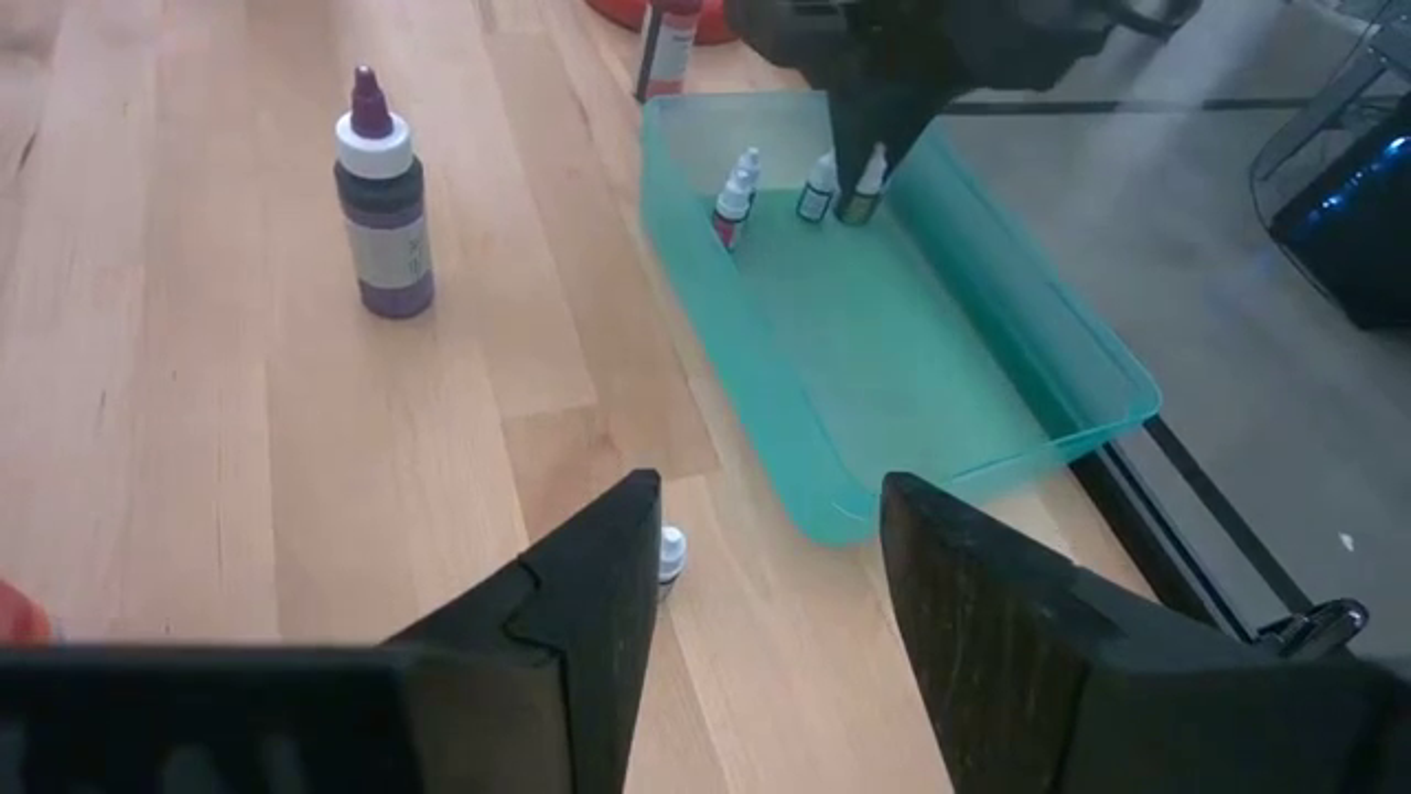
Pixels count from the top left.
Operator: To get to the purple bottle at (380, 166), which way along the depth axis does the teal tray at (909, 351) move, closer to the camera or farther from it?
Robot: closer
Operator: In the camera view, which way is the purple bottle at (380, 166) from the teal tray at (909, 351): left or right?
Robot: left
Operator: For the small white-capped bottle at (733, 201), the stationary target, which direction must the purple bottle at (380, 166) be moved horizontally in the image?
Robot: right
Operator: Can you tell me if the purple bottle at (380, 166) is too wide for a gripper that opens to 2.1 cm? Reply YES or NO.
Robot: YES.
